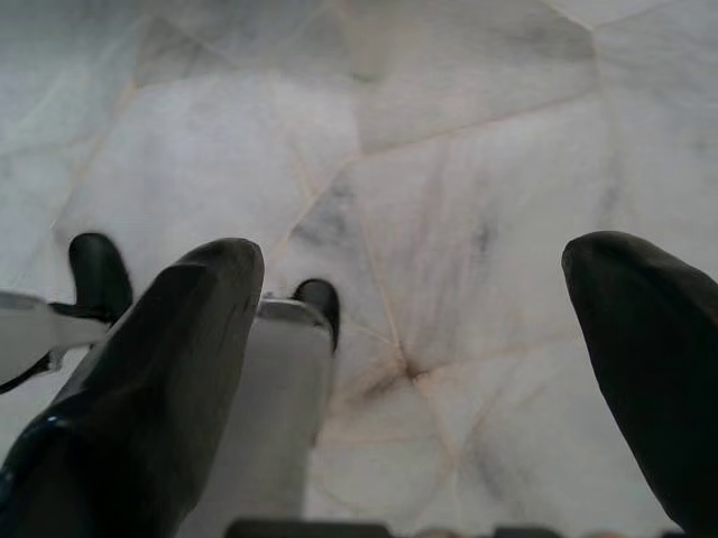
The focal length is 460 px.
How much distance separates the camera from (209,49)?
0.604 meters

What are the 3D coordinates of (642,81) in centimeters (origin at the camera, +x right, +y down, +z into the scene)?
(38.7, -24.3, 61.0)

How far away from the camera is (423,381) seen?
63.4 cm

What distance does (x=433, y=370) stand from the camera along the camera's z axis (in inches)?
24.92

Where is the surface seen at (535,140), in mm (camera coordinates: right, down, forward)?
(242, -163, 613)

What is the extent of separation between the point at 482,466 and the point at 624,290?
64.8 centimetres

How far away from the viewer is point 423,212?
2.031ft

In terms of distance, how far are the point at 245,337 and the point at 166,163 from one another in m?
0.597

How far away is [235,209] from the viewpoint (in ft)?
2.036

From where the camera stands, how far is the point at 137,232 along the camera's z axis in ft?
2.044

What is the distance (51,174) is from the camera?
0.617m

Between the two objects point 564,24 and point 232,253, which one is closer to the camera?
point 232,253

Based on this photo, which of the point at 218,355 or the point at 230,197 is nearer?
the point at 218,355

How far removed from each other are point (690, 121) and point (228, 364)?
746 millimetres

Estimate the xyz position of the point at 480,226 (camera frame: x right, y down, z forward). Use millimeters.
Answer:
(169, -46, 620)

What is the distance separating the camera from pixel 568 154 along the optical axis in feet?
2.016

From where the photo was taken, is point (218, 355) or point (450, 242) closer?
point (218, 355)

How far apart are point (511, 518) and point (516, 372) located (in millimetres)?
216

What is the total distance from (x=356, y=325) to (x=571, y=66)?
0.459m

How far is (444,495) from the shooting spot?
2.116 ft

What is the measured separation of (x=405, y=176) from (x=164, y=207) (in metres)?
0.334
